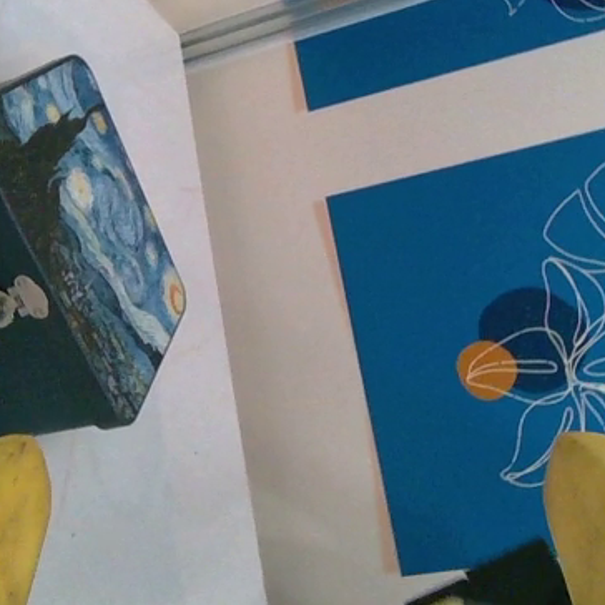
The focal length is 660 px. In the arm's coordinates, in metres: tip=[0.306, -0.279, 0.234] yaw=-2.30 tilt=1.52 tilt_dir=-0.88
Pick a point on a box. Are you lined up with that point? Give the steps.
Box: at (70, 245)
Spot straight below the gripper: left of the picture
Offset right in the picture ≈ 0.066 m
Offset up in the picture ≈ 0.197 m
Picture right, in the arm's axes = (cos(yaw), sin(yaw)) = (cos(-2.30), sin(-2.30)) = (-0.666, -0.746)
Picture up, in the arm's axes = (-sin(yaw), cos(yaw)) = (0.746, -0.666)
Move = offset right * picture right + offset up * picture up = 0.066 * (-0.666, -0.746) + 0.197 * (0.746, -0.666) = (0.103, -0.180) m
New position = tip + move = (0.306, -0.279) + (0.103, -0.180) = (0.409, -0.459) m
Length of the move = sqrt(0.103^2 + (-0.180)^2) = 0.207 m
Lined up (within 0.02 m)? 0.207 >= 0.02, so no
